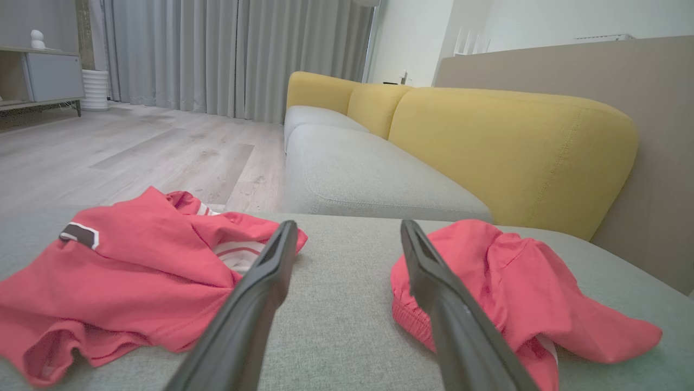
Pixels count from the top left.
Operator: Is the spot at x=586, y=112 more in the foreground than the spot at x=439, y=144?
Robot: Yes
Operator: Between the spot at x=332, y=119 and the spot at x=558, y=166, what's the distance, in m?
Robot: 1.51m
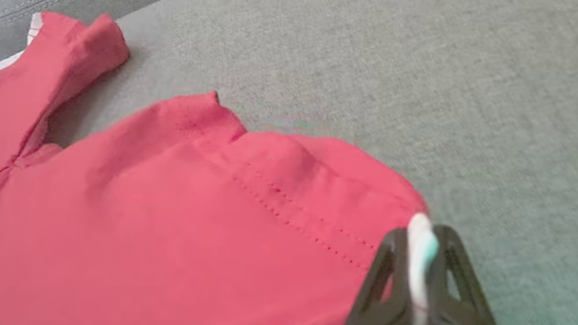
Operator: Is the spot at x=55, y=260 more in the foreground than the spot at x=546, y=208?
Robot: No
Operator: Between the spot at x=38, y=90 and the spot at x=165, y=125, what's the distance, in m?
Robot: 0.10m
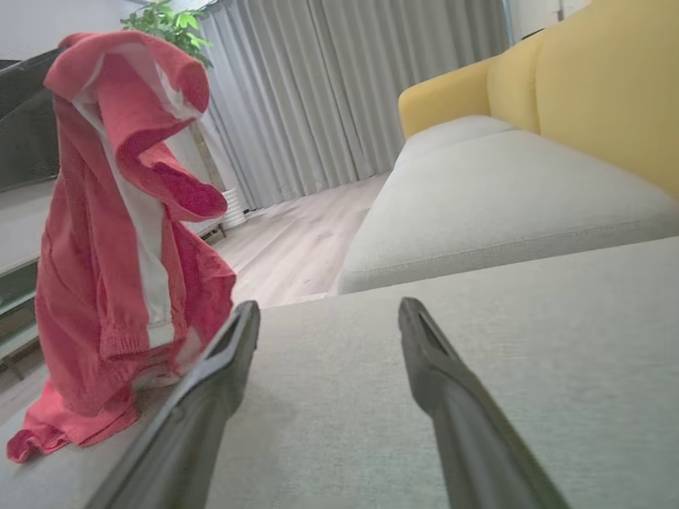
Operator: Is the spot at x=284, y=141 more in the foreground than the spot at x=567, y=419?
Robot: No
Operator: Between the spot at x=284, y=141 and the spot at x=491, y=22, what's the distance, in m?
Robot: 2.10m
